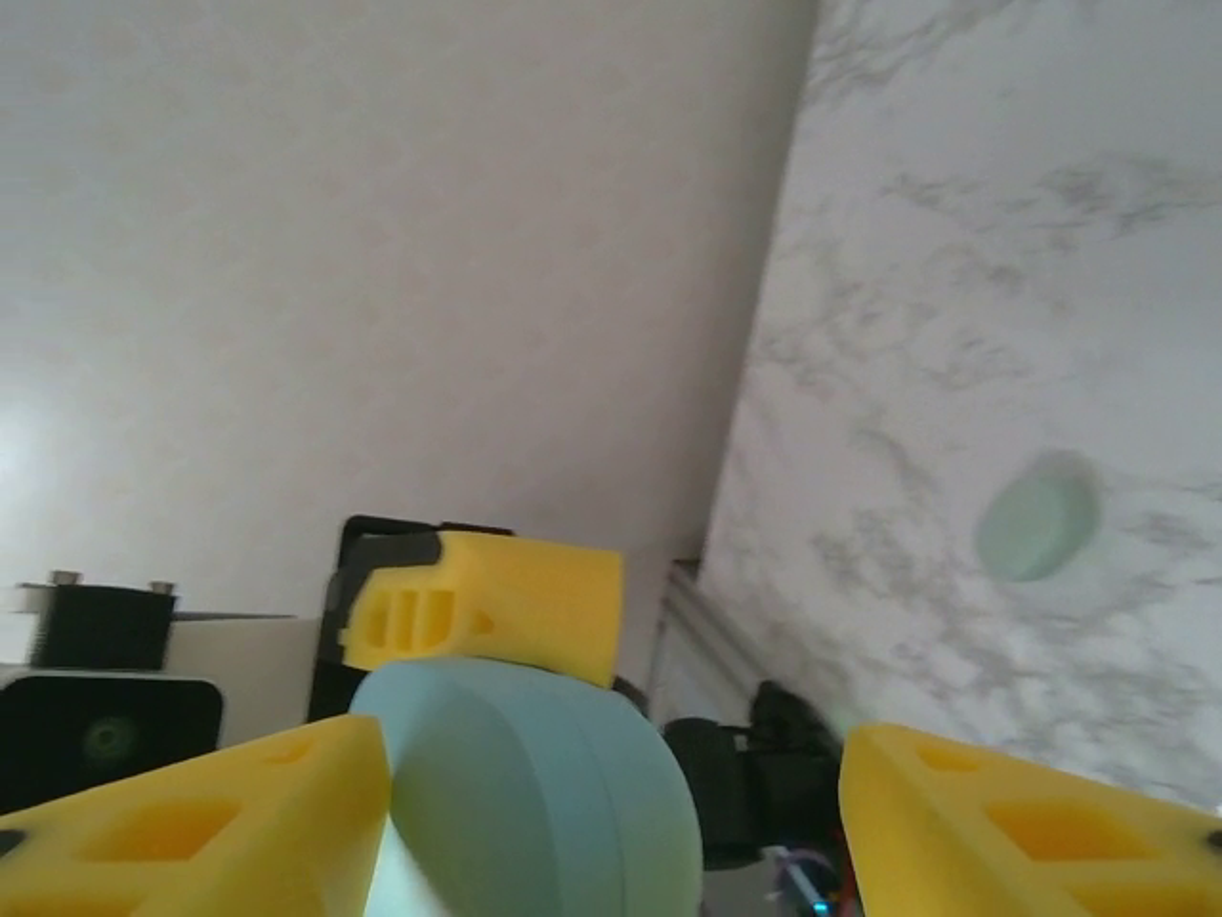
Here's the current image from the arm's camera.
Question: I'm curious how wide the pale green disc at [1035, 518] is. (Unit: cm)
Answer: around 5.1 cm

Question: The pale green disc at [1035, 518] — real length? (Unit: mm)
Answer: around 79 mm

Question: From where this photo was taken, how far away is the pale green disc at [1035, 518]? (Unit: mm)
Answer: around 392 mm

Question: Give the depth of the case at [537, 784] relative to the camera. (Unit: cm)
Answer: around 7.8 cm

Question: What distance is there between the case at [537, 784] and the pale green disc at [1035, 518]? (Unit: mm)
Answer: around 390 mm

